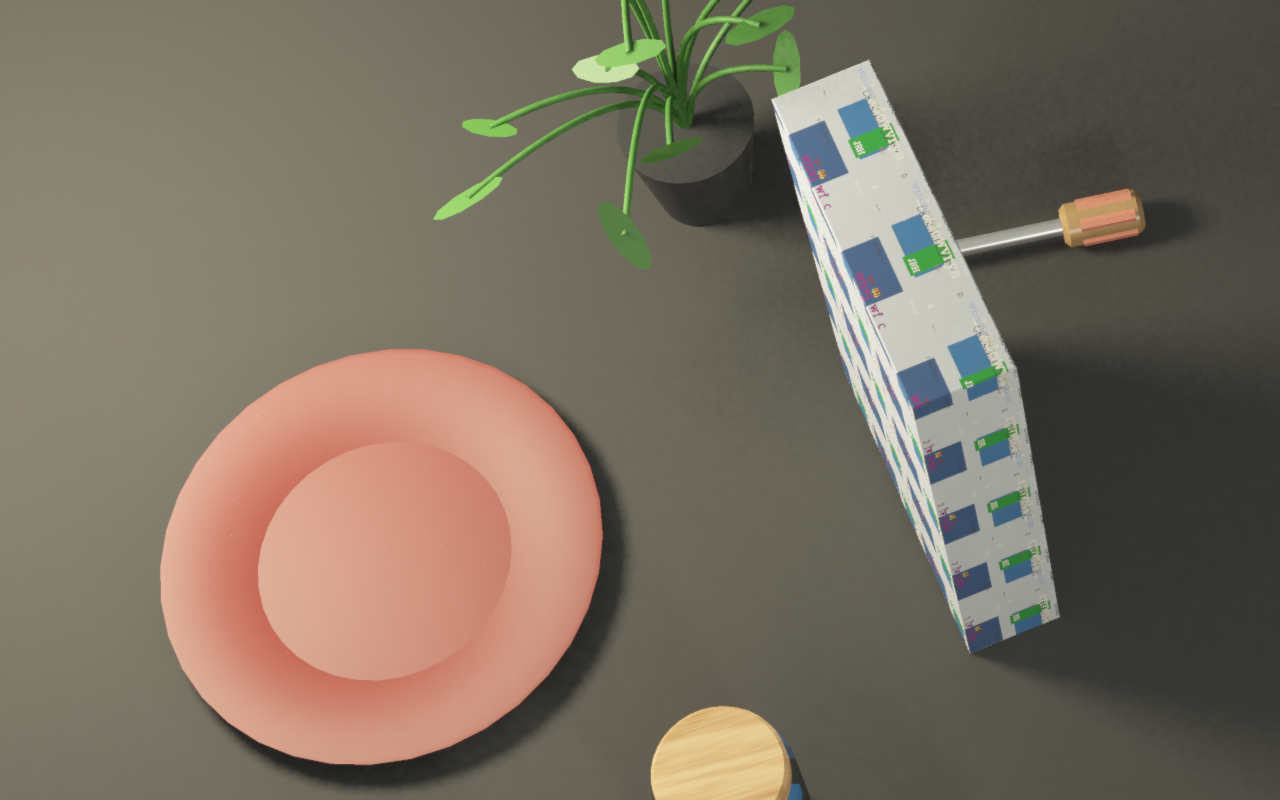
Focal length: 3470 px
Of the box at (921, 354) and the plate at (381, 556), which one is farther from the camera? plate
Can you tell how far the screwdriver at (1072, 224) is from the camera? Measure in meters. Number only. 1.98
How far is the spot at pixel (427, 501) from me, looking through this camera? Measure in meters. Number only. 1.99
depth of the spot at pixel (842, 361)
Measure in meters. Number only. 1.97
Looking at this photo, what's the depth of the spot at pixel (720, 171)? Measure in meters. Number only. 1.98
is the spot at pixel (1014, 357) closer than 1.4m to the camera nope
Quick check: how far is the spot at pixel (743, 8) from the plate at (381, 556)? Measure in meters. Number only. 0.37
